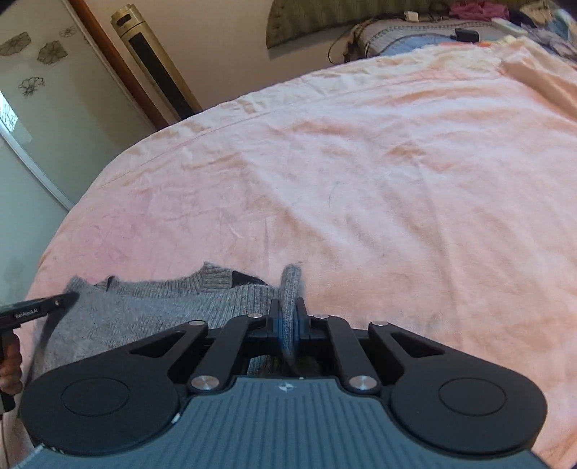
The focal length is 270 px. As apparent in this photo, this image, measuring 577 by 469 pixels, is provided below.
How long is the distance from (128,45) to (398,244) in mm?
1231

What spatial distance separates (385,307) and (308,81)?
402mm

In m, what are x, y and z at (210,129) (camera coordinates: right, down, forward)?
(-0.127, -0.189, 0.413)

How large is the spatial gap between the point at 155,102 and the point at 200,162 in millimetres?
1198

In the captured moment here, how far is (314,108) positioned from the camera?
1.022 feet

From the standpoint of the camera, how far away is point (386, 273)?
14.5cm

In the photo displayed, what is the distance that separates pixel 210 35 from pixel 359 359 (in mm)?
1278

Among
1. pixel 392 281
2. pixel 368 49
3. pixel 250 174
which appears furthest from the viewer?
pixel 368 49

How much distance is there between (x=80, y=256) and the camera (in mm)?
352

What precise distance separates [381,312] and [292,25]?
116.6cm

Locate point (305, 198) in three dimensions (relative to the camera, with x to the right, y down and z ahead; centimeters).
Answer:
(1.6, -3.5, 21.5)

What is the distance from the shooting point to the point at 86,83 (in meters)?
0.826

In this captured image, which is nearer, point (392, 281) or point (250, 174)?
point (392, 281)

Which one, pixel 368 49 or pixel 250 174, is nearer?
pixel 250 174

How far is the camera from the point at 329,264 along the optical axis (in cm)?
16.8

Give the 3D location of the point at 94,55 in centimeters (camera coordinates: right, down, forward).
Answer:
(-95.9, -93.3, 83.6)

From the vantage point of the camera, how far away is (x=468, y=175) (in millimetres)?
157

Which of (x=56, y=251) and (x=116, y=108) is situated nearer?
(x=56, y=251)

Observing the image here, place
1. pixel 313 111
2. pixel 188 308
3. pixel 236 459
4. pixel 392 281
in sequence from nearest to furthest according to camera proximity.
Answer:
pixel 236 459
pixel 392 281
pixel 188 308
pixel 313 111

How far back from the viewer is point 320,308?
5.96 inches

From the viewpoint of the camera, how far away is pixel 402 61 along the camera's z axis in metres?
0.325

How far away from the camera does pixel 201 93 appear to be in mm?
1096

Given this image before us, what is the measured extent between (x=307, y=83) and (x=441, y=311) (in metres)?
0.408
